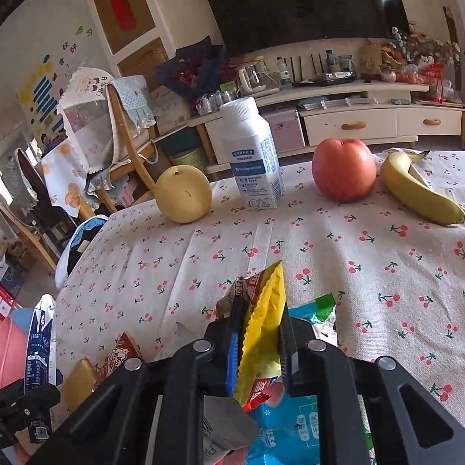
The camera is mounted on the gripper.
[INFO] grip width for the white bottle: 5.7 cm.
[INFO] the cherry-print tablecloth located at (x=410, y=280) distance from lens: 15.9 cm.
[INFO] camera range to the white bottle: 23.2 cm.
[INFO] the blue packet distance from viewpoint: 9.5 cm.
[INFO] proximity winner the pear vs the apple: The apple.
